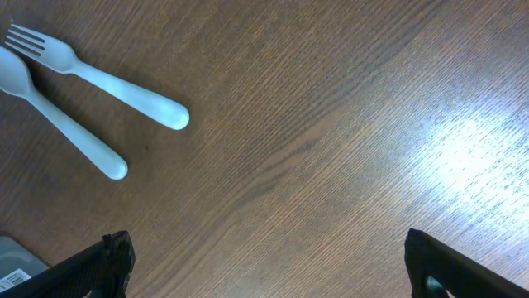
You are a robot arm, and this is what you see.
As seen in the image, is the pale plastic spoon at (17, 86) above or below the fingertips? The pale plastic spoon at (17, 86) appears above the fingertips in the image.
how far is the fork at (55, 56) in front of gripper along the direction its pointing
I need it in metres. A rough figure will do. 0.16 metres.
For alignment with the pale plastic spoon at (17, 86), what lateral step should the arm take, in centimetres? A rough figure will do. About 21 centimetres to the left.
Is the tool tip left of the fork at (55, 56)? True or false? false
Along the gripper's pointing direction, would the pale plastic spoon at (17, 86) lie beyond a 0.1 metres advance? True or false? true
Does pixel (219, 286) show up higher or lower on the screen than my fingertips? Pixel (219, 286) is lower in the picture.
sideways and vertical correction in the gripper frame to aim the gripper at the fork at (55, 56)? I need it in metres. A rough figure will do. Shift 0.17 metres to the left and 0.05 metres up.
